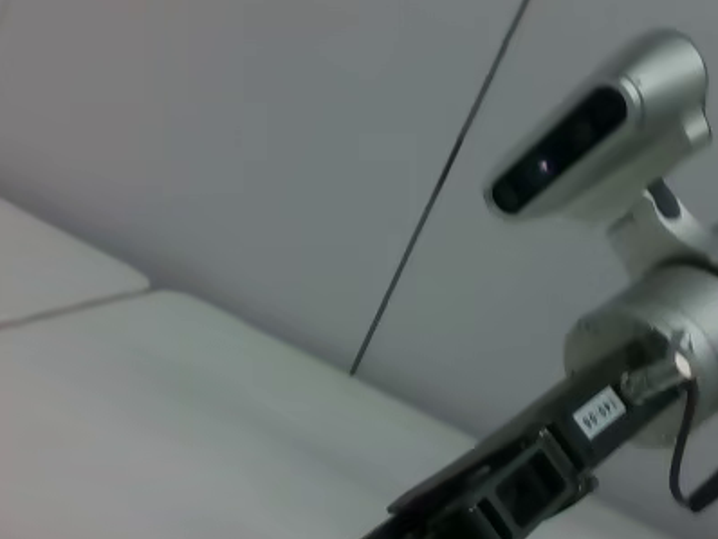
For this image, is the camera closer to pixel column 280, row 442 or not, when compared with pixel column 24, row 38? (yes/no)
Answer:
yes
In the actual world, pixel column 76, row 92 is how far from pixel column 190, row 328?
Answer:
220 millimeters
dist pixel column 285, row 246 to pixel column 435, row 101?
Answer:
154 millimeters
Is pixel column 76, row 92 more distant from the camera than 410 millimeters? (yes/no)
Answer:
yes
Pixel column 190, row 328 is how far from the camera?
Answer:
757 millimeters
